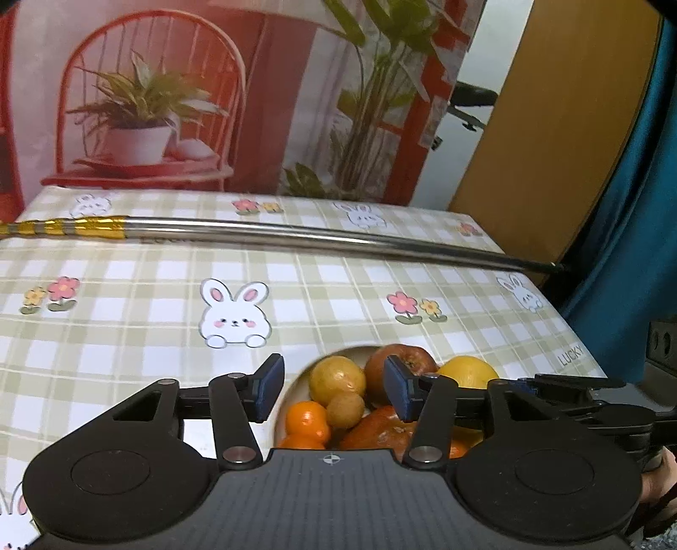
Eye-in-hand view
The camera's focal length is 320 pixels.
Exceeds 1.3 cm in width: the small round tan-brown fruit? Write 1 for yes and 0 for no.
1

Between the small bright orange mandarin and the bench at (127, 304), which is nearer the lens?
The small bright orange mandarin

If you stretched a string from the small bright orange mandarin at (307, 420) straight to the bench, how long would it be? Round it.
21 cm

